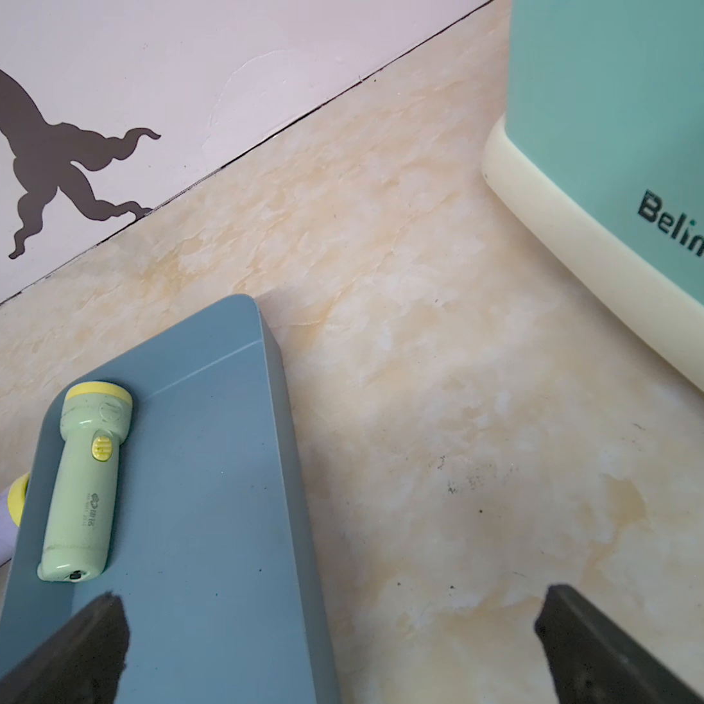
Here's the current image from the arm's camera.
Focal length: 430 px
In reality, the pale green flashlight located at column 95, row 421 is 4.0 cm wide.
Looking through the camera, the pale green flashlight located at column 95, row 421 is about 30.3 cm away.
